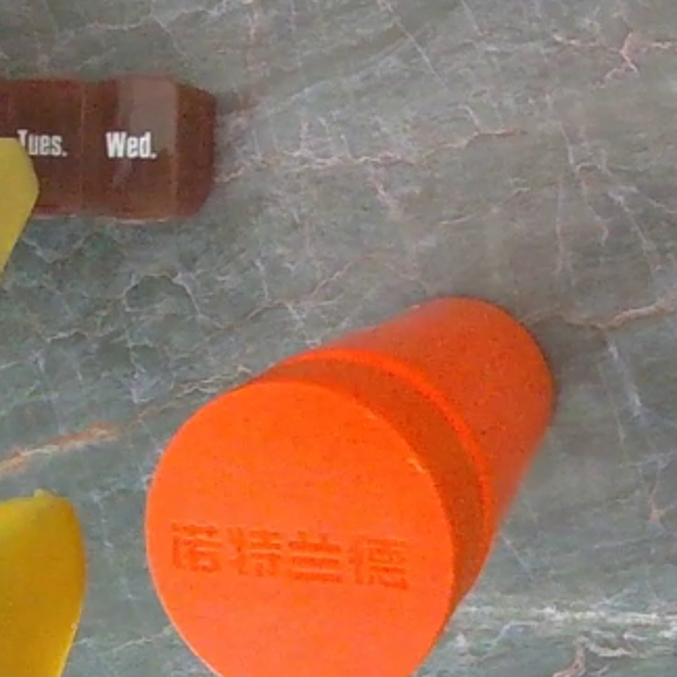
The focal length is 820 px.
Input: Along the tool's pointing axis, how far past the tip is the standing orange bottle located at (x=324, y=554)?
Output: approximately 0.7 in
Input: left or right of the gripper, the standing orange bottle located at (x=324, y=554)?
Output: left
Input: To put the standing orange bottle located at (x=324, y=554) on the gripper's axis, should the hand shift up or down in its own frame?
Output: down
